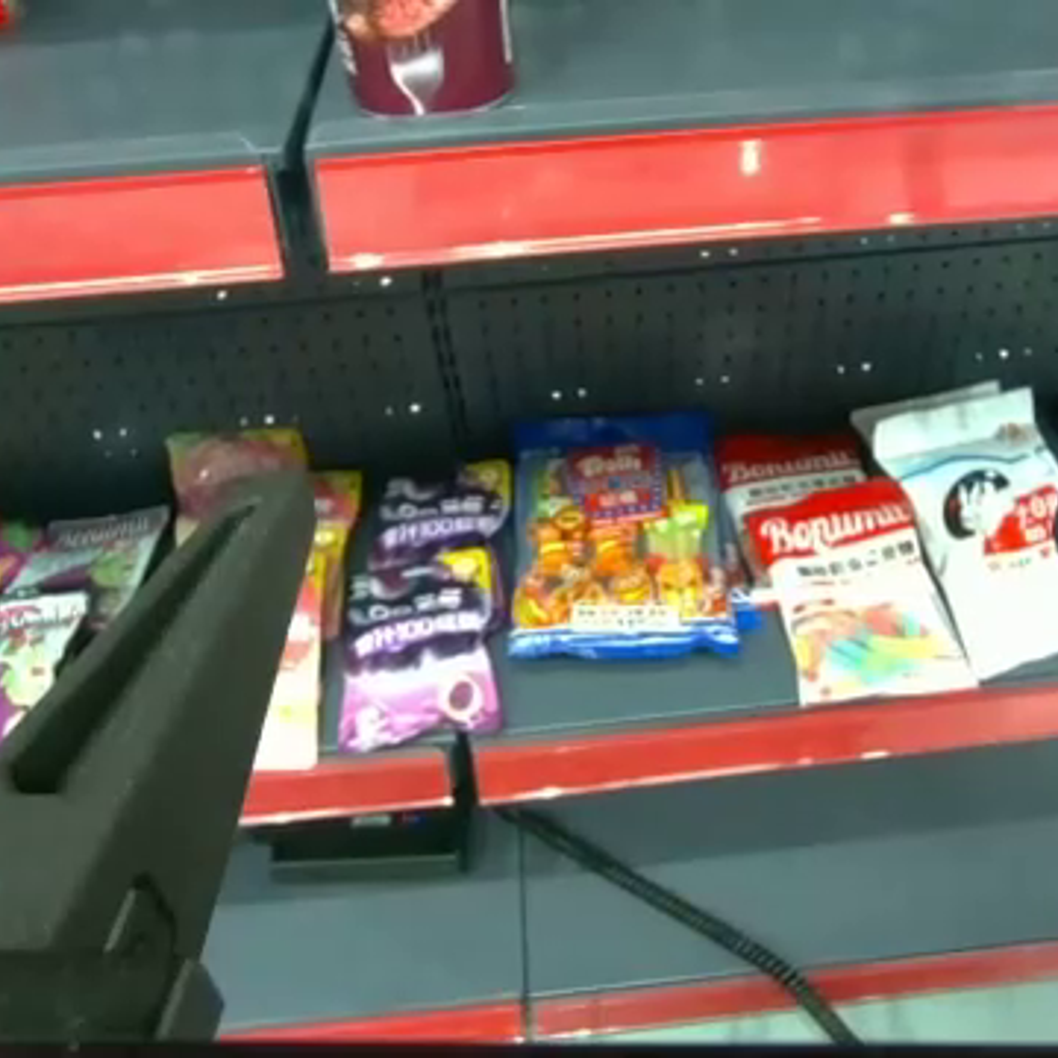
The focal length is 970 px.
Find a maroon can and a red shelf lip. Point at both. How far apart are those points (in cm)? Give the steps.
Maroon can: pixel (427, 54), depth ≈ 34.1 cm
Red shelf lip: pixel (1053, 160), depth ≈ 36.1 cm
Offset in the image plane ≈ 23.3 cm
Depth offset = 36.1 - 34.1 = 2.0 cm
Straight-line distance = sqrt(offset in the image plane^2 + depth offset^2) = sqrt(23.3^2 + 2.0^2) = 23.4 cm
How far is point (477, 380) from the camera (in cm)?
77.6
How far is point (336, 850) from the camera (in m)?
0.960
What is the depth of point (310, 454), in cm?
81.5
